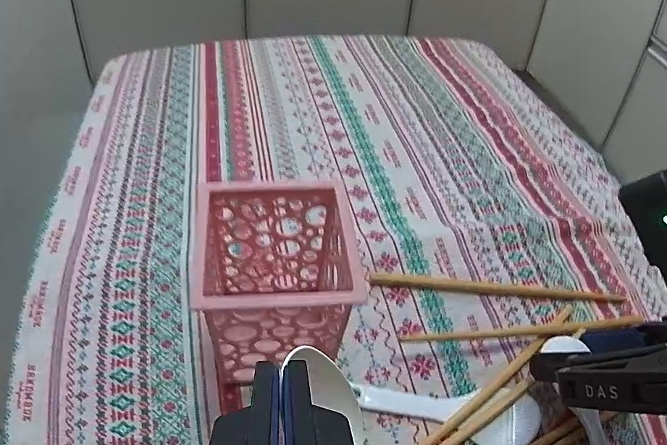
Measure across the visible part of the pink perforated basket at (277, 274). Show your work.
Actual size ~ 7.9 cm
Edges: (190, 282), (366, 282)
Size in pixels = 366 - 190 = 176 px
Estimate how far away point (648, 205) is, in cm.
14.3
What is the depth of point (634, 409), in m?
0.141
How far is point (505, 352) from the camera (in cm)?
28.6
